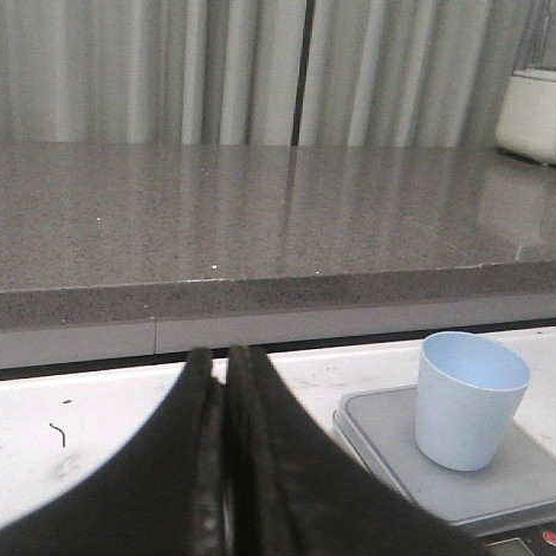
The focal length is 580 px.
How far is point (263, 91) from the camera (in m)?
1.197
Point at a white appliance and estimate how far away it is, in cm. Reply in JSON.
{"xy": [554, 112], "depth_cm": 115.3}
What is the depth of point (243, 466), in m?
0.090
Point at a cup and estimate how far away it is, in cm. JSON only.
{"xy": [472, 428], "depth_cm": 41.0}
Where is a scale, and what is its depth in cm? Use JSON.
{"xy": [519, 503], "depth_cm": 41.3}
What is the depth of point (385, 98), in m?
1.277
